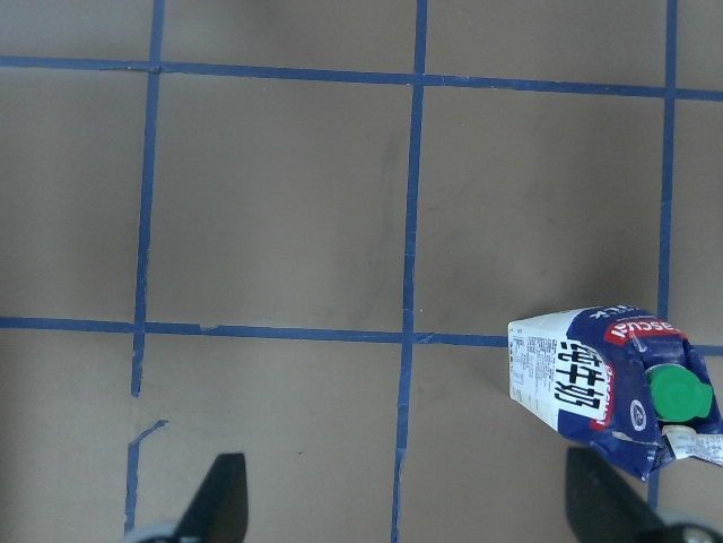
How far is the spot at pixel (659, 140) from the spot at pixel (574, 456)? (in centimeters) 44.6 cm
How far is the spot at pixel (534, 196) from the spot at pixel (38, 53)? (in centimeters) 47.4 cm
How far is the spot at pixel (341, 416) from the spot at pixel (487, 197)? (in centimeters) 24.3 cm
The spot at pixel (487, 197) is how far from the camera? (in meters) 0.486 m
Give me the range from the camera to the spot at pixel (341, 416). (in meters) 0.483 m
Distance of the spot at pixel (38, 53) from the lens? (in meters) 0.477 m
